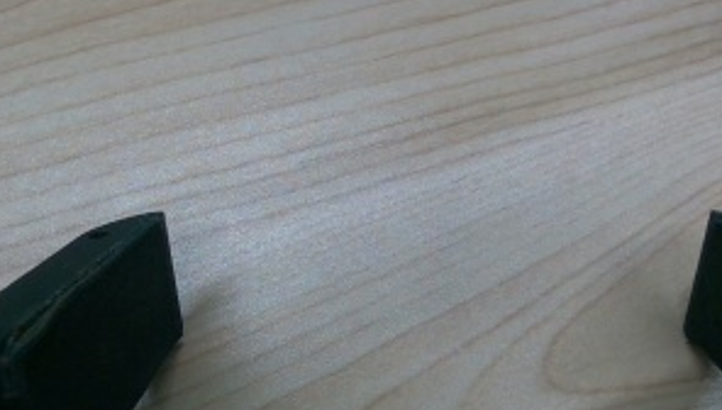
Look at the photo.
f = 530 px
- How far into the scene is the surface at column 598, row 306, counting from the camera?
- About 4.0 in
- What's the depth of the surface at column 79, row 313 in this frame?
- About 2.6 in
- How far does the camera sit from the surface at column 711, row 201?
- About 4.3 in
- The surface at column 71, row 359 or the surface at column 376, row 408, which one's closer?
- The surface at column 71, row 359
- Please compare the surface at column 269, row 3 and the surface at column 159, row 318 and say which is nearer to the camera.
- The surface at column 159, row 318
